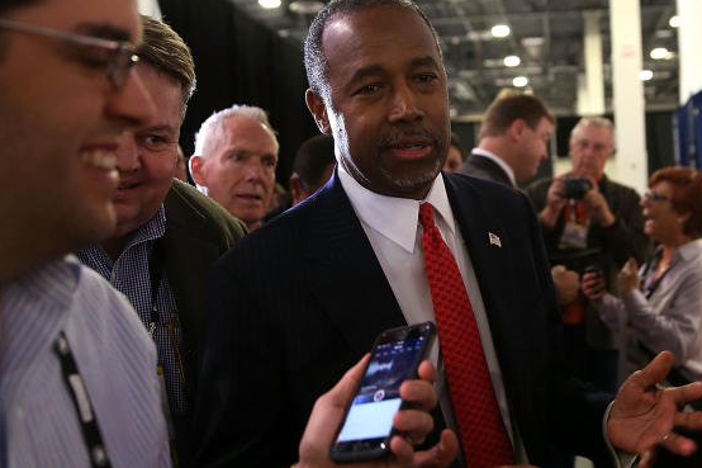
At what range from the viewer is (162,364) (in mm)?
1632

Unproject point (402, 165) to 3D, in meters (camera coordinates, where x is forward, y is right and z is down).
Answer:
(1.46, 0.11, -0.14)

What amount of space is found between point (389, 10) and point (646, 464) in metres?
1.08

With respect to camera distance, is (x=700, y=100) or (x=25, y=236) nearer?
(x=25, y=236)

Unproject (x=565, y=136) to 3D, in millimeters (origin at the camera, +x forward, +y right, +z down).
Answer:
(15292, 4853, -2199)

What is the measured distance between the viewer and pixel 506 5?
676 inches

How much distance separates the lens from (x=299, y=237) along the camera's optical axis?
1.45m

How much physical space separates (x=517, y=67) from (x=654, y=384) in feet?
73.4

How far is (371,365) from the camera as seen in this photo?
1.07 meters

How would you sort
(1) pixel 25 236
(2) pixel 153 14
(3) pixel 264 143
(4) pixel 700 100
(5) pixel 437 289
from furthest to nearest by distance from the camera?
(4) pixel 700 100
(3) pixel 264 143
(2) pixel 153 14
(5) pixel 437 289
(1) pixel 25 236

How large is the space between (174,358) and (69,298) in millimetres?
743

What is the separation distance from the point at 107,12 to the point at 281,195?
5047 millimetres

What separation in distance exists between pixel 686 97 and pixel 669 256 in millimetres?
6223

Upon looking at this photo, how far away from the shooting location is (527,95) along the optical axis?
3.85 metres

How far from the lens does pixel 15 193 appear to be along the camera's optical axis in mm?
791

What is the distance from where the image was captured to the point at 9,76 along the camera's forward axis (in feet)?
2.53

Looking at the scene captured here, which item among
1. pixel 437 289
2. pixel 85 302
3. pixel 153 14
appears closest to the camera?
pixel 85 302

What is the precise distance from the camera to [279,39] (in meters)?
6.72

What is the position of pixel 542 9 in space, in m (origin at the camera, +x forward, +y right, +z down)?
(15.19, 4.33, -5.07)

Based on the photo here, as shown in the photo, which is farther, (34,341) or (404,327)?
(404,327)

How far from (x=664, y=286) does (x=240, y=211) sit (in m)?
1.88

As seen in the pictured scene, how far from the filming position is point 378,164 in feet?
4.84

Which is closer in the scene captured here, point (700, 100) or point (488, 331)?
point (488, 331)
